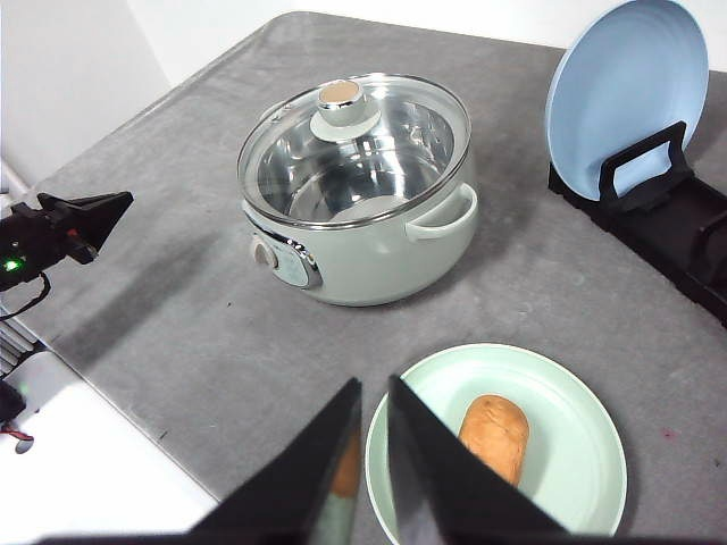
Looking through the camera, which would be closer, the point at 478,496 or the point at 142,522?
the point at 478,496

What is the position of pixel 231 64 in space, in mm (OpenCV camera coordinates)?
(-270, -394, 982)

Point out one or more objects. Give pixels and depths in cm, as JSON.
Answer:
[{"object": "green plate", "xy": [579, 472], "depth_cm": 40.4}, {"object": "black dish rack", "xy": [670, 227], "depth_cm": 53.6}, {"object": "steamer", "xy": [364, 256], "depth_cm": 46.6}, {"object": "blue plate", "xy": [625, 91], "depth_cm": 53.8}, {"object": "potato", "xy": [494, 436], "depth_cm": 38.9}]

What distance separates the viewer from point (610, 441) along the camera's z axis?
1.317 feet

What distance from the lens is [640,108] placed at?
0.553 meters

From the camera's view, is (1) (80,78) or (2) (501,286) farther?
(1) (80,78)

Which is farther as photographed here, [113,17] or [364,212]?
[113,17]

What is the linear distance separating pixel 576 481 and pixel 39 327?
0.613m

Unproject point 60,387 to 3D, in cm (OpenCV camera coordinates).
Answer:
(-33.9, 12.7, 56.1)

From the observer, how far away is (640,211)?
550 mm

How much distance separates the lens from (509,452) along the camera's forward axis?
0.382 meters

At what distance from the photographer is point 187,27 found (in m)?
1.387

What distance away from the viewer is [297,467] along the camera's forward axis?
73 mm

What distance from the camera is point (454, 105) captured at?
52.5 centimetres

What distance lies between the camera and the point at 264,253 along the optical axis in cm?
50.6

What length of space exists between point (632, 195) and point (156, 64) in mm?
1505

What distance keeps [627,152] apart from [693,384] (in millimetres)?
231

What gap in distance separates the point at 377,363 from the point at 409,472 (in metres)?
0.427
